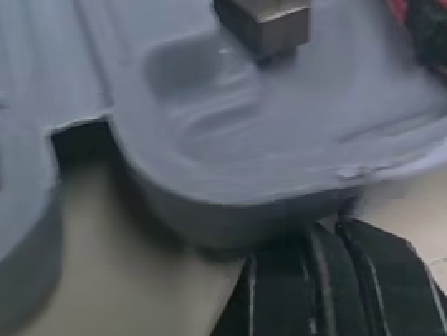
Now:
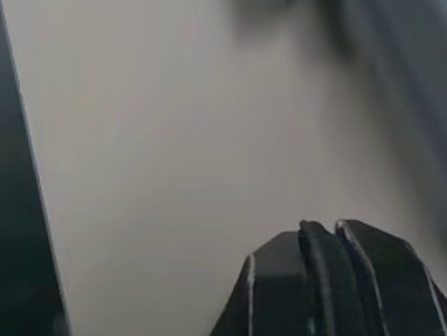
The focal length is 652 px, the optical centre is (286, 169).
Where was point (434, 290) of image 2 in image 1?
on the gripper
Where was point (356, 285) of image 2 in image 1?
on the gripper
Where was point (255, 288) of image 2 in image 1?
on the gripper
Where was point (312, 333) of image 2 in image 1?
on the gripper
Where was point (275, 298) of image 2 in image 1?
on the gripper
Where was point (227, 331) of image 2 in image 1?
on the gripper
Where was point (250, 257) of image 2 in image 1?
on the gripper
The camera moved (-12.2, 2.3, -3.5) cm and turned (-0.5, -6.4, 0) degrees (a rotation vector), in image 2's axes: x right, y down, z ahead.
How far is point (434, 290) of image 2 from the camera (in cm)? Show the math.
Same point in image 1: it moves with the camera, so can't triangulate
Estimated depth ≈ 7.0 cm
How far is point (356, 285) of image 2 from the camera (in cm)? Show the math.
Same point in image 1: it moves with the camera, so can't triangulate
Estimated depth ≈ 7.1 cm
